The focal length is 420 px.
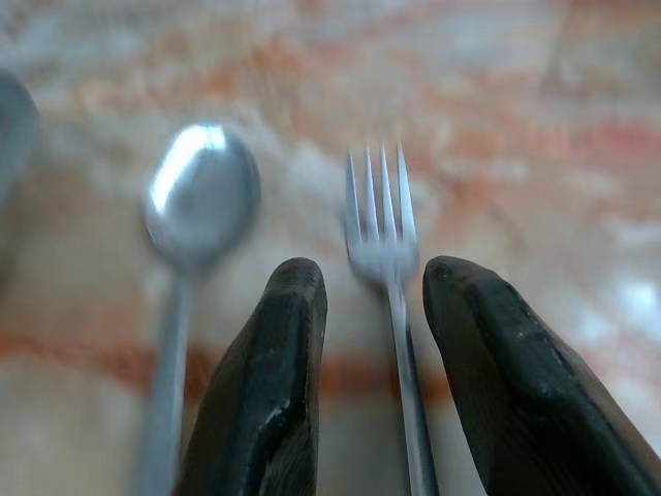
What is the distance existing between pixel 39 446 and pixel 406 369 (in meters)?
0.092

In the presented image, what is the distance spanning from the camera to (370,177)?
0.559 feet

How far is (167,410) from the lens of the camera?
10.2 cm

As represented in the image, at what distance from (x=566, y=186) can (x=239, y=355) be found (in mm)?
151

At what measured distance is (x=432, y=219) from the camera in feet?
0.496

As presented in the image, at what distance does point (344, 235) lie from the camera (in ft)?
0.482

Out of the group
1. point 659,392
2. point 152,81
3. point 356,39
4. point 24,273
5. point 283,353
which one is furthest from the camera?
point 356,39

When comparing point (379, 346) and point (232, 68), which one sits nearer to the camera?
point (379, 346)

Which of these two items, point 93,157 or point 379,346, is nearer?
point 379,346

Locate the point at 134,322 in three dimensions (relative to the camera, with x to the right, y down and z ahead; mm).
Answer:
(-58, 23, 123)

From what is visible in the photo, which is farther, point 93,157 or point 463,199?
point 93,157

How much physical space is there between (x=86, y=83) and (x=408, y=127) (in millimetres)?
191

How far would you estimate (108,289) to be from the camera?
0.132 m

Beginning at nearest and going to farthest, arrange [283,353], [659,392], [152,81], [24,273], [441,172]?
1. [283,353]
2. [659,392]
3. [24,273]
4. [441,172]
5. [152,81]

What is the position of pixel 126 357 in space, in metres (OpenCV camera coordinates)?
(-0.057, 0.031, 0.116)

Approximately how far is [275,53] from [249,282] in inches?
7.59

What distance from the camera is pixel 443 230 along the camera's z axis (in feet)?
0.482

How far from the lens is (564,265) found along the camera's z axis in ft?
0.441

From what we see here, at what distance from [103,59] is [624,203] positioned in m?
0.302

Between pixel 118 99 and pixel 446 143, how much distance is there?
0.177 metres

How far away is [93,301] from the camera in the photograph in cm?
13.0

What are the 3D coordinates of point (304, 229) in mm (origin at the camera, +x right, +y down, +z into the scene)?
(-9, -5, 149)

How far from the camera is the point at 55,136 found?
0.661 feet
